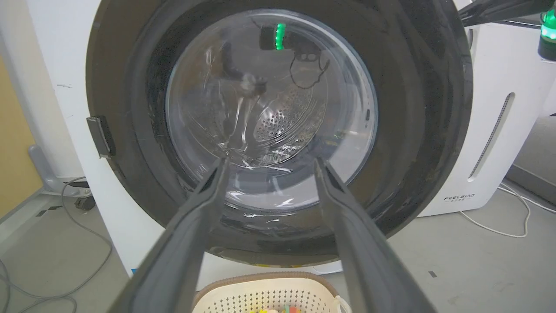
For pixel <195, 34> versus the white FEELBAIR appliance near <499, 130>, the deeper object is the white FEELBAIR appliance near <499, 130>.
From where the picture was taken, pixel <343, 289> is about 56.8 centimetres away.
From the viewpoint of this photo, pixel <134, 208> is 39.1 centimetres away.
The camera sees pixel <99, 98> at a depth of 27.9 centimetres.
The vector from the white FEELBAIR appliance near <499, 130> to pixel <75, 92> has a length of 108.1 centimetres.
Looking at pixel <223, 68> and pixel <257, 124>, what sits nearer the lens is pixel <223, 68>.
